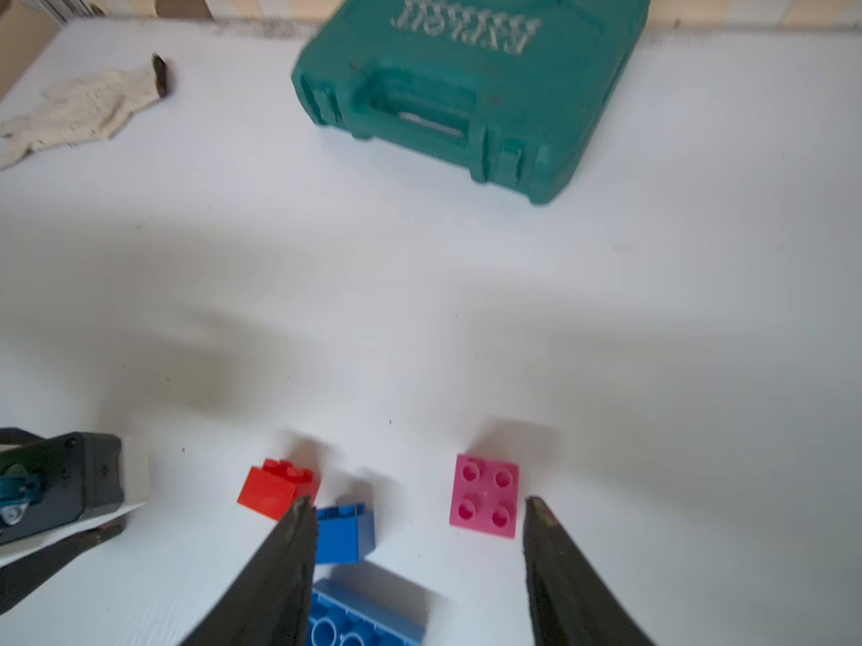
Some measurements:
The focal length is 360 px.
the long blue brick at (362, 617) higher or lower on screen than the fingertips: lower
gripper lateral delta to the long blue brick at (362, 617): 1 inch to the left
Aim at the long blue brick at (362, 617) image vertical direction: down
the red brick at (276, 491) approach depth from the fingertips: 3 inches
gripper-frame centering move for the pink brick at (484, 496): right by 1 inch / down by 3 inches
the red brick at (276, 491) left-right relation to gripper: left
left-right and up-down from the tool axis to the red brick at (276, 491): left by 3 inches, down by 3 inches
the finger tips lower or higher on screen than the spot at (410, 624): higher
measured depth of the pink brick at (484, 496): 7 inches
